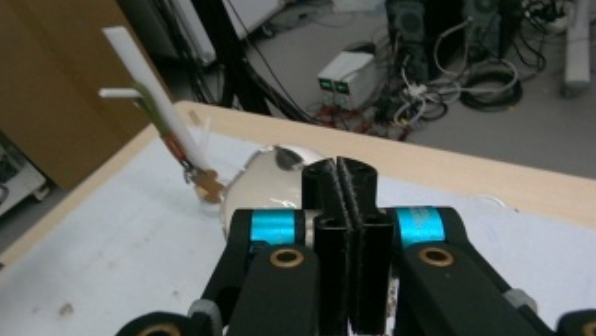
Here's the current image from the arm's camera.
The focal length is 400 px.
Which is nearest the camera out of the point at (560, 224) and the point at (320, 50)?
The point at (560, 224)
Is the point at (398, 30) nearer the camera than the point at (52, 232) is? True or false?
False
In this picture, how far from the camera is the point at (378, 156) (cm)?
55cm
The point at (263, 59): less than 400cm from camera? True or false?
True
Is the point at (416, 118) at less than 72cm from the camera? True or false?
False
What's the as-the-crow-flies distance from the point at (560, 224) to the point at (263, 59) (cm)?
197cm
